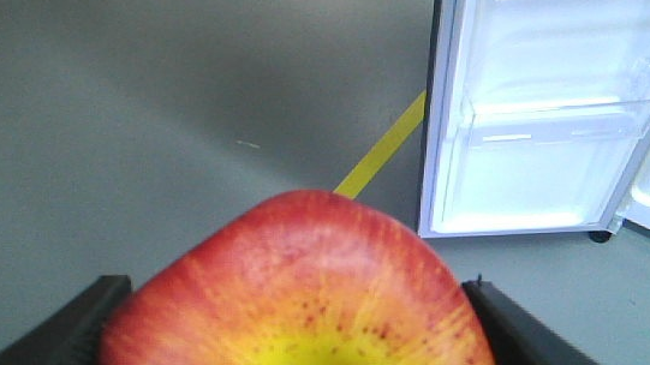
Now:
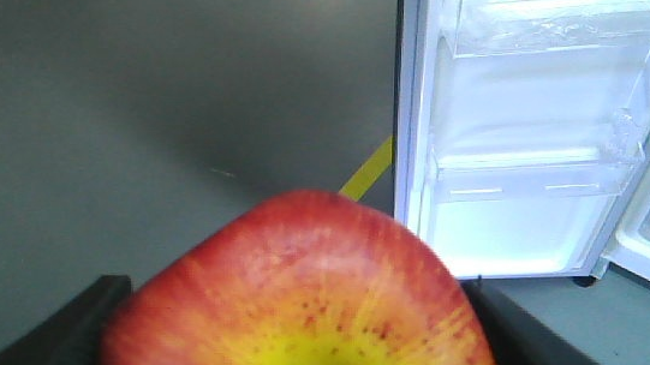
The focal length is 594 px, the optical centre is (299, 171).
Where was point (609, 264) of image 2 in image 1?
[624, 221]
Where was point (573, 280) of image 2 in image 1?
[590, 236]
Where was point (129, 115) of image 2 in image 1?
[152, 93]
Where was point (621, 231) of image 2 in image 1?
[636, 187]
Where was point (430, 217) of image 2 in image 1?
[459, 169]
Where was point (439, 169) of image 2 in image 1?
[473, 116]
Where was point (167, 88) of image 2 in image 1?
[188, 67]
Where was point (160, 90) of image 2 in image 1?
[181, 69]
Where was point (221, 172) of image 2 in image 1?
[245, 144]
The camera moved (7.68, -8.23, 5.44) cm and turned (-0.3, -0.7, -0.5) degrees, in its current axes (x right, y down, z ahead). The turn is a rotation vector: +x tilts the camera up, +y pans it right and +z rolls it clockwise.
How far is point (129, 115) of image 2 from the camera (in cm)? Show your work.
Match in image 1: (152, 93)
Lens distortion: small
Corrected for the turn = (152, 93) rotated by (0.3, 0.7, 0.5) degrees = (160, 89)
Disparity in x = 160 − 129 = 31 px
Pixels from centre = 160 − 299 = -139 px
Depth = (focal length × move right − pixels from centre × move ahead) / disparity = (594 × 7.68 − (-139) × 5.44) / 31 = (4561.92 − (-756.16)) / 31 = 5318.08 / 31 = 171.6 cm
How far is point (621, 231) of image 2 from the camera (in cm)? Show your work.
Match in image 1: (636, 187)
Lens distortion: small
Corrected for the turn = (636, 187) rotated by (0.3, 0.7, 0.5) degrees = (645, 187)
Disparity in y = 187 − 231 = -44 px
Pixels from centre = 187 − 171 = 16 px
Depth = (focal length × move down − pixels from centre × move ahead) / disparity = (594 × (-8.23) − 16 × 5.44) / (-44) = (-4888.62 − 87.04) / (-44) = -4975.66 / (-44) = 113.1 cm
